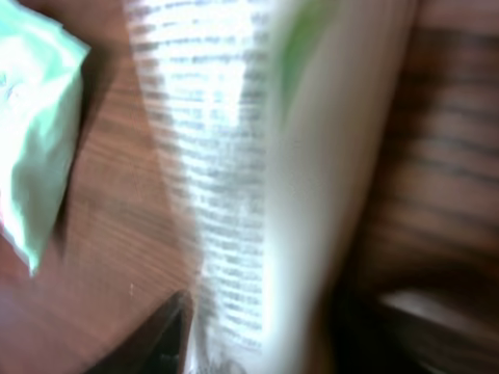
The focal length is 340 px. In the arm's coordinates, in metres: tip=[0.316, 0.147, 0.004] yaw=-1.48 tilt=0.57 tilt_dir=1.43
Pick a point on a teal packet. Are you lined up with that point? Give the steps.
Teal packet: at (8, 56)
Spot straight below the gripper: (284, 282)
Offset right in the image ≈ -0.104 m
Offset up in the image ≈ 0.070 m
Image right, in the arm's axes = (cos(yaw), sin(yaw)) = (cos(-1.48), sin(-1.48)) = (0.091, -0.996)
Image up, in the arm's axes = (-sin(yaw), cos(yaw)) = (0.996, 0.091)
Move = offset right × image right + offset up × image up = -0.104 × (0.091, -0.996) + 0.070 × (0.996, 0.091) = (0.060, 0.110) m
Target = tip + move = (0.316, 0.147) + (0.060, 0.110) = (0.376, 0.257) m
Length of the move = √(0.060² + 0.110²) = 0.125 m
Lined up (within 0.02 m)? 0.125 ≥ 0.02, so no
